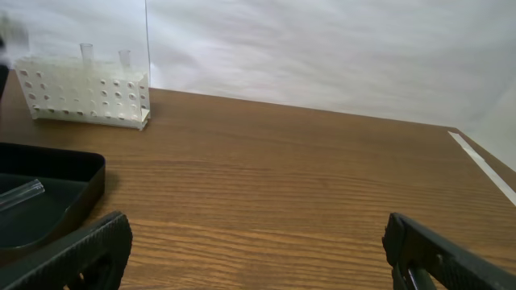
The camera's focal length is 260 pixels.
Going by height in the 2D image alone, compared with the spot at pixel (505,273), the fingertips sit higher.
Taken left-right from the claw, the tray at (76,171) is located 232 millimetres to the left.
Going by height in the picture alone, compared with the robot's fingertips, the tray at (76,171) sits higher.
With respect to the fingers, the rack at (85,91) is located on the left.
